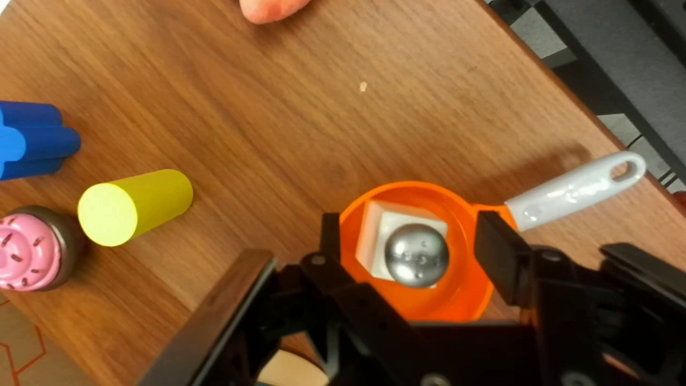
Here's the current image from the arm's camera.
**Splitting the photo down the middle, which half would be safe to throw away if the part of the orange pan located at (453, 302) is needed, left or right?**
left

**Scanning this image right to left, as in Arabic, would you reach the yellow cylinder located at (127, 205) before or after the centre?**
after

